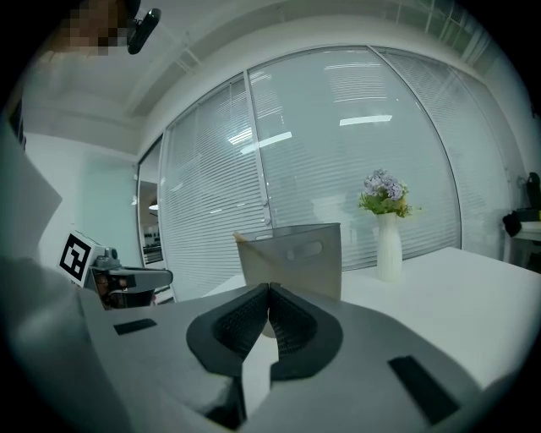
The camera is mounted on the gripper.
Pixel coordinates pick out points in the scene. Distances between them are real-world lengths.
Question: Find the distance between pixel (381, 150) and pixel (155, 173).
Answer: 2566 mm.

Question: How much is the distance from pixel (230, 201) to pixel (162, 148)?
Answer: 1200 mm.

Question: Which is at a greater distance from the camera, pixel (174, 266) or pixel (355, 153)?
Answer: Pixel (174, 266).

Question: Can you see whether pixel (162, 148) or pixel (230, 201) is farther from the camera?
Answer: Pixel (162, 148).

